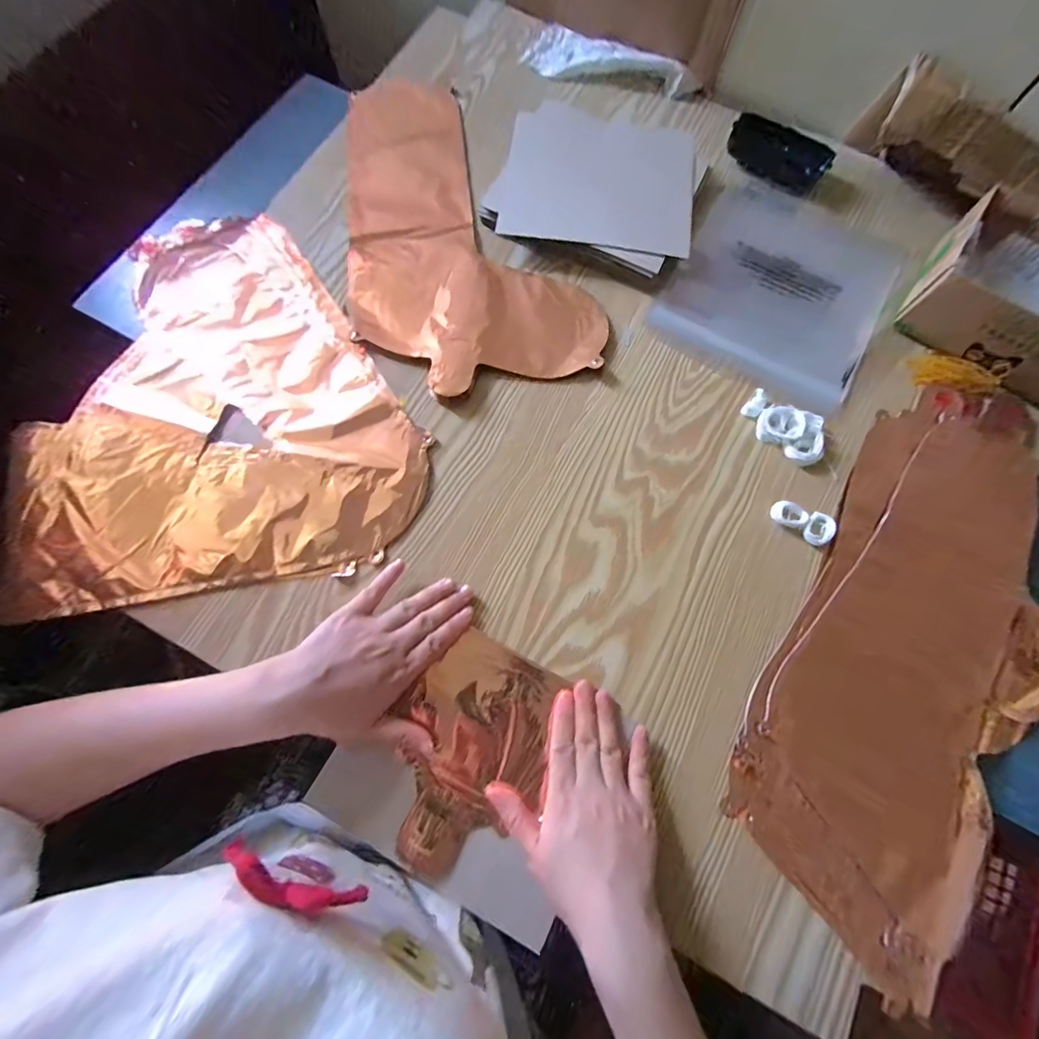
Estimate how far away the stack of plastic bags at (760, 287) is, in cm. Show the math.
Edges: (691, 248), (871, 338)
Real size ≈ 20.4 cm
Size in pixels = √((871 − 691)² + (338 − 248)²) = 201 px
Focal length ≈ 470 px
Depth = focal length × real size ÷ size in pixels = 470 × 20.4 ÷ 201 = 47.7 cm
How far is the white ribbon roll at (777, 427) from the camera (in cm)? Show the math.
Edges: (755, 425), (806, 424)
Real size ≈ 4.6 cm
Size in pixels = √((806 − 755)² + (425 − 424)²) = 51 px
Depth = focal length × real size ÷ size in pixels = 470 × 4.6 ÷ 51 = 42.4 cm
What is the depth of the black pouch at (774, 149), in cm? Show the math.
Edges: (732, 124), (830, 168)
Real size ≈ 11.8 cm
Size in pixels = √((830 − 732)² + (168 − 124)²) = 107 px
Depth = focal length × real size ÷ size in pixels = 470 × 11.8 ÷ 107 = 51.8 cm
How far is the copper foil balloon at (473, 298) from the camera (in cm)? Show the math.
Edges: (356, 93), (557, 379)
Real size ≈ 36.0 cm
Size in pixels = √((557 − 356)² + (379 − 93)²) = 350 px
Depth = focal length × real size ÷ size in pixels = 470 × 36.0 ÷ 350 = 48.3 cm
